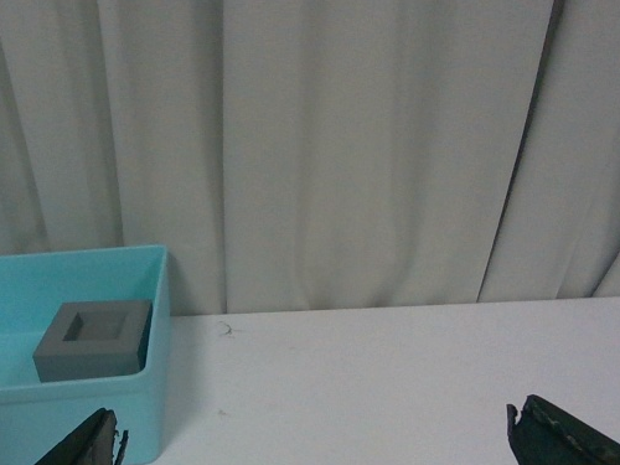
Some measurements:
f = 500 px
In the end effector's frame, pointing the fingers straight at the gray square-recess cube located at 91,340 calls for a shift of 16cm left and 19cm down.
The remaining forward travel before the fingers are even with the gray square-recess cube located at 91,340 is 30cm.
